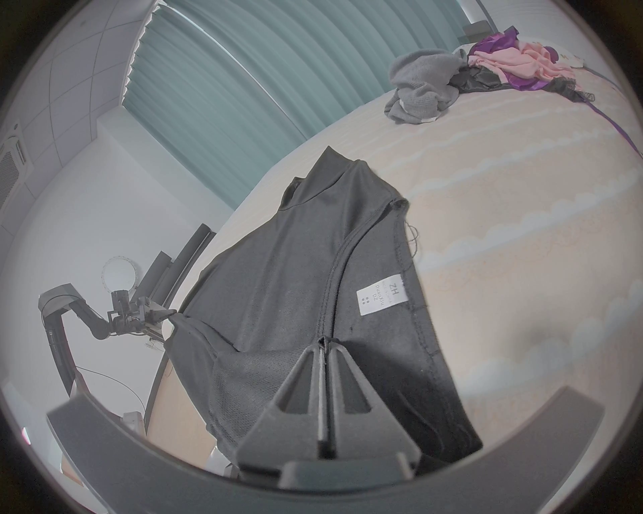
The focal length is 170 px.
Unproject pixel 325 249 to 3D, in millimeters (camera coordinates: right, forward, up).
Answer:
(4, 175, 8)

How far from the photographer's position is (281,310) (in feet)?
0.51

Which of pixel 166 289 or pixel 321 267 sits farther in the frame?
pixel 166 289

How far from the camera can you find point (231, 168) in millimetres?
1904

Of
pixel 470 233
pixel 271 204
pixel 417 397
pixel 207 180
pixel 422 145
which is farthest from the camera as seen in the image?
pixel 207 180

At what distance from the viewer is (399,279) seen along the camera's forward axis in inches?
4.26

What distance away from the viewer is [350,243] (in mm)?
155

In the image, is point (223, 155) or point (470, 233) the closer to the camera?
point (470, 233)

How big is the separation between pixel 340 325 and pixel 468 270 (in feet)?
0.30

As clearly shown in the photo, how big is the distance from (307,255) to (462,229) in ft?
0.48

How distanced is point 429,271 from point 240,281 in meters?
0.25

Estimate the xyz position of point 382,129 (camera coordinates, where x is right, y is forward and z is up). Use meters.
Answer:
(0.133, 0.315, 0.279)

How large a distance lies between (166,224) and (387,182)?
8.566ft

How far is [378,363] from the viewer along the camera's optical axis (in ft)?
0.27

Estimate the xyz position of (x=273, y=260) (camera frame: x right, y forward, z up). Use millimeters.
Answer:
(-64, 228, -4)

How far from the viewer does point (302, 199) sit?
29.3 cm

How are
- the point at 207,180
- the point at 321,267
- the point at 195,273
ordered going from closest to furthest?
the point at 321,267 < the point at 195,273 < the point at 207,180

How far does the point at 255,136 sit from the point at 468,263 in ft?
6.74

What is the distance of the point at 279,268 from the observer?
209 mm

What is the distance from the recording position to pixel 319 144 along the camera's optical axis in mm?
652

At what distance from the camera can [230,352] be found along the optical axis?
151 millimetres

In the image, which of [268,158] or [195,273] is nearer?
[195,273]

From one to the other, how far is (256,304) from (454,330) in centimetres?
18.8
